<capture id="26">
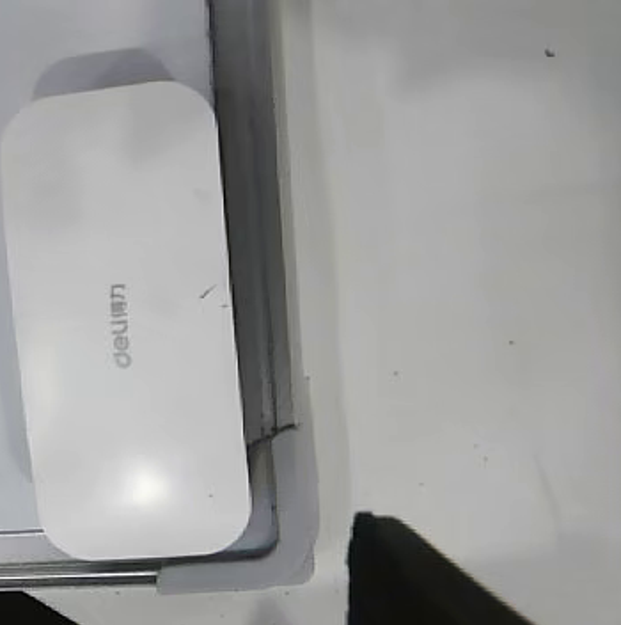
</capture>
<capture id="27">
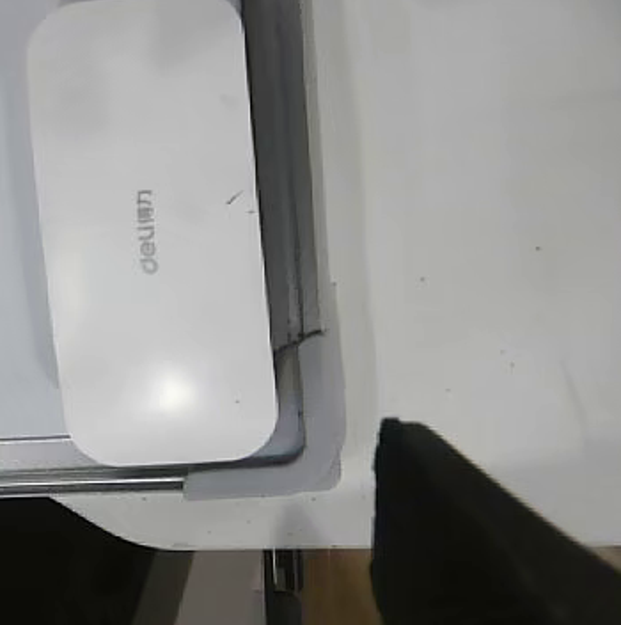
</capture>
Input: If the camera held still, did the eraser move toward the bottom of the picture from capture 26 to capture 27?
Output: No.
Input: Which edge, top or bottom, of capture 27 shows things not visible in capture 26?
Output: Bottom.
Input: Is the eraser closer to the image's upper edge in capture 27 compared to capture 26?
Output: Yes.
